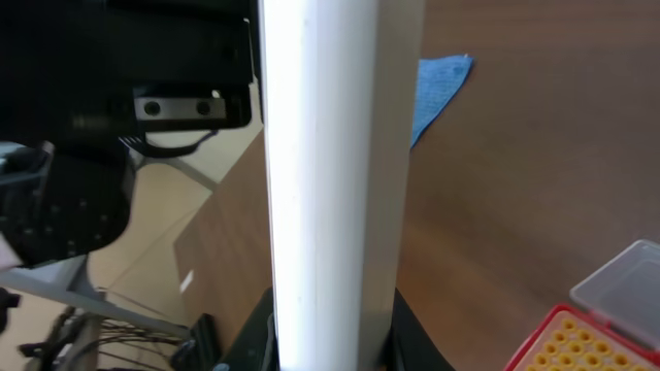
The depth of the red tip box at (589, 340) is 0.198 metres.
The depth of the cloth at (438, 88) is 0.484 metres.
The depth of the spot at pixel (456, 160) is 0.404 metres.
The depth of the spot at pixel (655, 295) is 0.221 metres.
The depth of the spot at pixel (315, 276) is 0.062 metres.
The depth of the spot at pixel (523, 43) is 0.429 metres.
